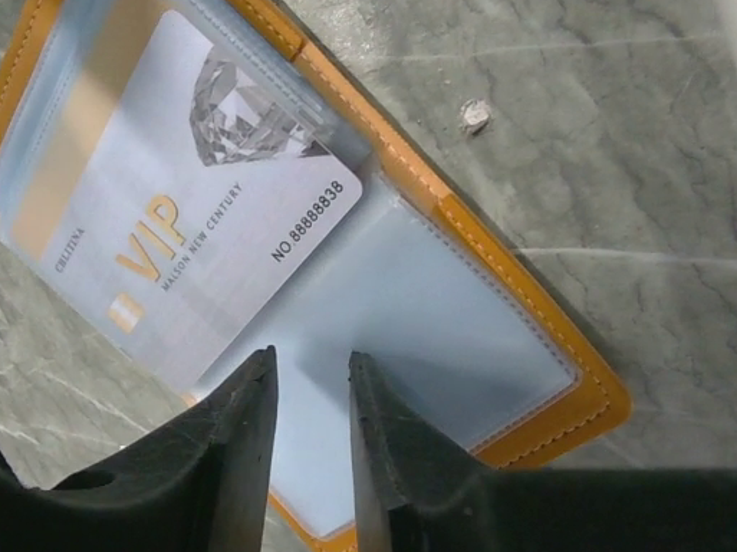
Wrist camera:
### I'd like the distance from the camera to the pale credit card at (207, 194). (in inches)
Roughly 6 in

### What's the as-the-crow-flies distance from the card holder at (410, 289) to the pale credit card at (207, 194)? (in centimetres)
Roughly 5 cm

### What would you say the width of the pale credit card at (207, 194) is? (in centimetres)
Roughly 7 cm

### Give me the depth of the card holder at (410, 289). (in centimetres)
Roughly 14 cm

